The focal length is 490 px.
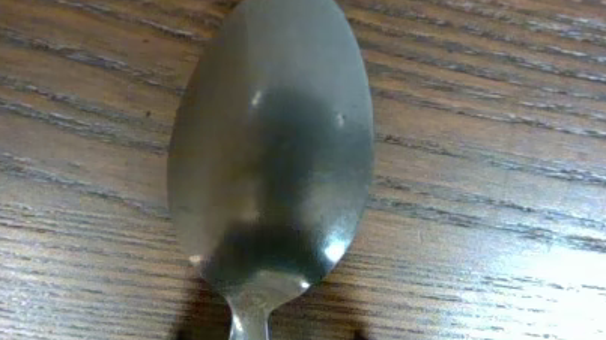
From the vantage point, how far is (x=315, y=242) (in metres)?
0.073

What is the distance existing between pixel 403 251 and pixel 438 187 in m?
0.013

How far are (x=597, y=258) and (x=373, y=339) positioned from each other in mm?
42

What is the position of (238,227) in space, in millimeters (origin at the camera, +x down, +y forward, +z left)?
(9, 71, 10)

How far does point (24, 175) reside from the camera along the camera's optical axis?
7.7 centimetres

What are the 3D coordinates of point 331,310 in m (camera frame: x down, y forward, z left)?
(0.026, 0.090, -0.005)

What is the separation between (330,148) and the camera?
70mm

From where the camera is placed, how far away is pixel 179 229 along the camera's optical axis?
77mm

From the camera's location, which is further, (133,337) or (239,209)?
(133,337)

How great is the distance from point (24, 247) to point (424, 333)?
0.246ft

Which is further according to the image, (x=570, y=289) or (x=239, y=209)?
(x=570, y=289)

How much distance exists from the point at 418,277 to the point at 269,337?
3.0 cm

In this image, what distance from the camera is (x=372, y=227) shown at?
84mm

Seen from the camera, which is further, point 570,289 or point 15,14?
point 570,289

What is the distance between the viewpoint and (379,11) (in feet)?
0.230

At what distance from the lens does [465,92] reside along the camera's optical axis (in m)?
0.076

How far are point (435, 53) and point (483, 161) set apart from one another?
0.020m

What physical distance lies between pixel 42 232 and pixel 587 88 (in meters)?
0.091

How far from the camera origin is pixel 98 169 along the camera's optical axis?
0.077 meters

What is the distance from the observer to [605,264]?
0.293 feet

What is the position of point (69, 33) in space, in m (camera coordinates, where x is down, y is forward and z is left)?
(-0.020, 0.069, 0.034)
